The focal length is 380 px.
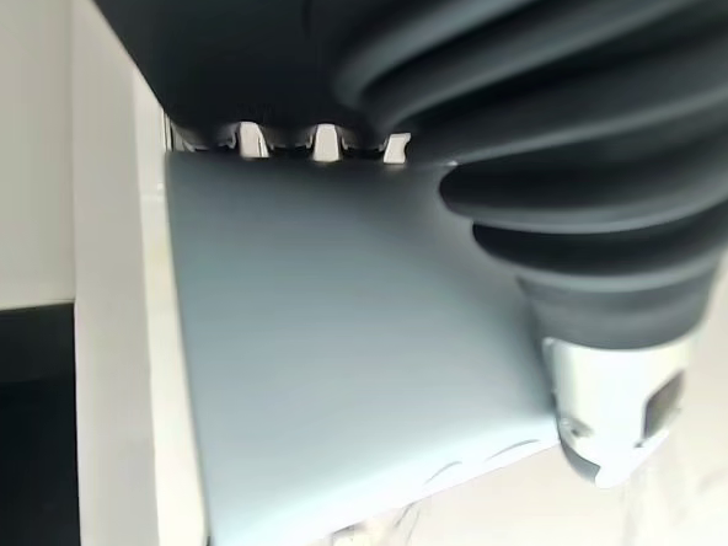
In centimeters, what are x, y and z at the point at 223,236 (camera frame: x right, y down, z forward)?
(-2.7, -0.7, 7.6)

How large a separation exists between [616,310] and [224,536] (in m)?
0.078

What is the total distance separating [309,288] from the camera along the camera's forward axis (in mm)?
77

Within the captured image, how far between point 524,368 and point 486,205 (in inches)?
1.68

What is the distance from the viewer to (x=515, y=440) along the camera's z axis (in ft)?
0.284

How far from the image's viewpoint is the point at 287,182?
84mm

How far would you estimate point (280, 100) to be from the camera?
77 mm

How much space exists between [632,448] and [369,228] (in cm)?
7.5

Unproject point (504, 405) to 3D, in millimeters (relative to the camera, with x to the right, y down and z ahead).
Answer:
(32, 30, 85)

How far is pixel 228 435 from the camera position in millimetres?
68

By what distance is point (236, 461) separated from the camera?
0.221ft

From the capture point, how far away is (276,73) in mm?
70

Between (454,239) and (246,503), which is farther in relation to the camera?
(454,239)

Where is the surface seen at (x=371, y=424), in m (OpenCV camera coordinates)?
(0.002, 0.030, 0.075)

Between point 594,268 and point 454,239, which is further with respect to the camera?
point 454,239

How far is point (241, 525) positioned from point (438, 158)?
7.3 centimetres

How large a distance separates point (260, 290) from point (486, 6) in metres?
0.056

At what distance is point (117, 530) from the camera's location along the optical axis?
0.677ft

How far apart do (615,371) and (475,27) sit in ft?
0.209

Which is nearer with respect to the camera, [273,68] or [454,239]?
[273,68]

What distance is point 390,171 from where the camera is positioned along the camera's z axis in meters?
0.093
